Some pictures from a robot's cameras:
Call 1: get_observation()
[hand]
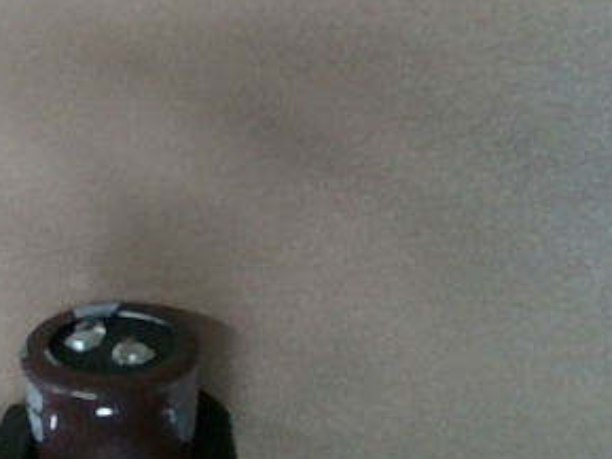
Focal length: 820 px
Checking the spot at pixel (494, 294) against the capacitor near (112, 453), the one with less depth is the capacitor near (112, 453).
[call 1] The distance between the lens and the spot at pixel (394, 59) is 14 cm.
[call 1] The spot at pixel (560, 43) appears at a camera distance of 14 cm.
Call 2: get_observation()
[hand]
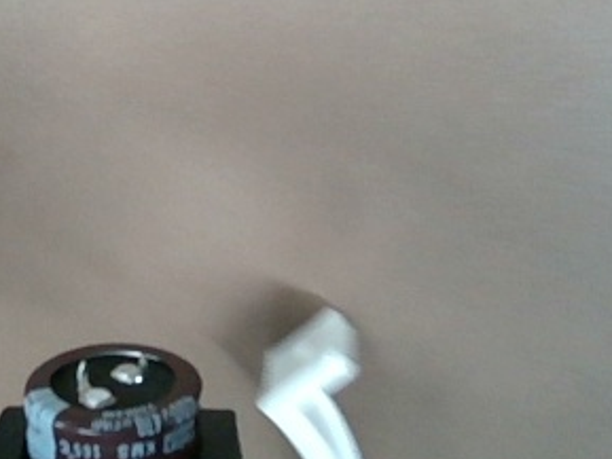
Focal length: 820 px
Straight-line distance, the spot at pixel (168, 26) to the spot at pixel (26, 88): 4 cm.
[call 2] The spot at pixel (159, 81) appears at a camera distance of 21 cm.
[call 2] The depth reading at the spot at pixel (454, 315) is 23 cm.
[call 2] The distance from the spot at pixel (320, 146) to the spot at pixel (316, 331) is 5 cm.
